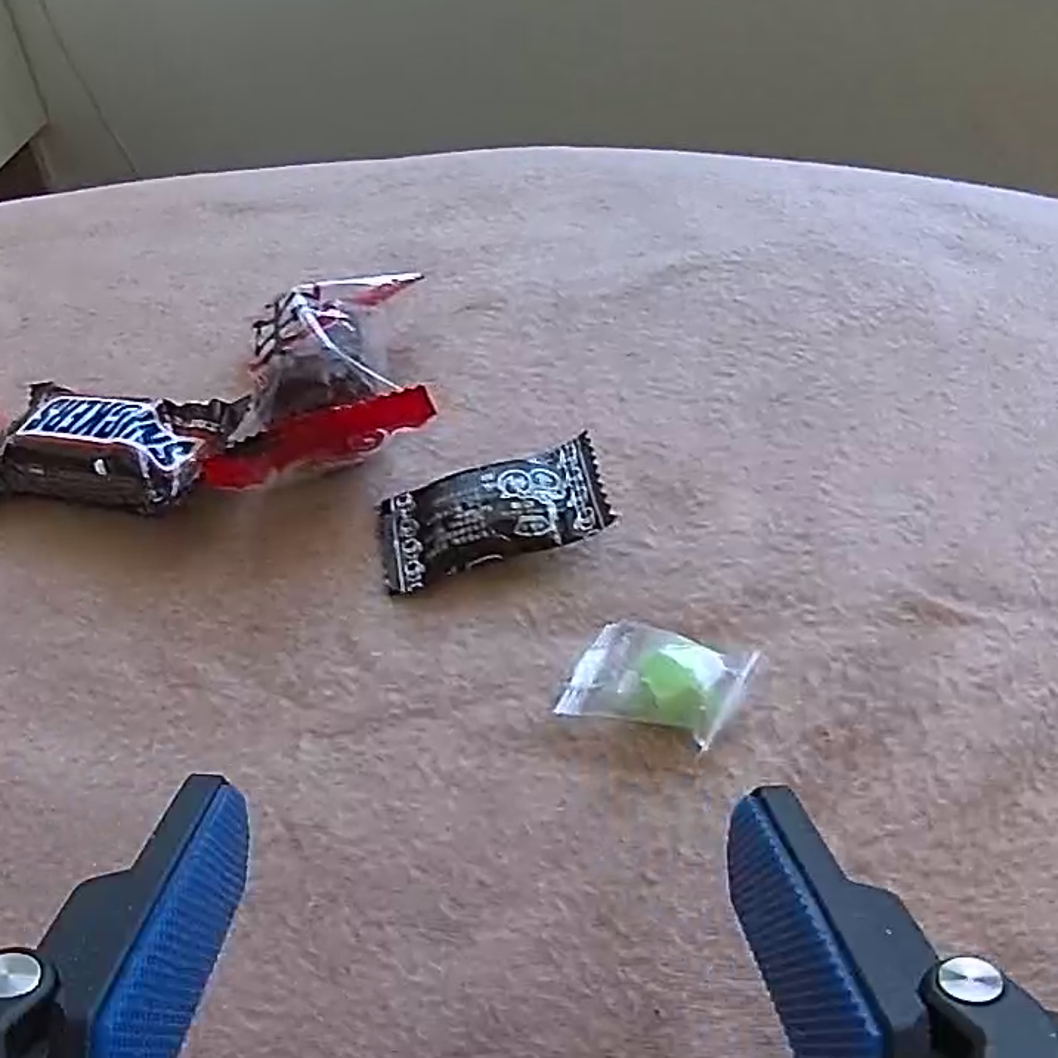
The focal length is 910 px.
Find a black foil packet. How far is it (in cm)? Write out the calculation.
Pixel: (544, 501)
Endpoints: (380, 550), (600, 480)
Size in the image = √((600 - 380)² + (550 - 480)²) = 231 px
True size ≈ 5.2 cm
Depth = focal length × true size / size in the image = 910 × 5.2 / 231 = 20.5 cm
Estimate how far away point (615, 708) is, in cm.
17.3
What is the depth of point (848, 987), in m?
0.07
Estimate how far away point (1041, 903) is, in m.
0.14
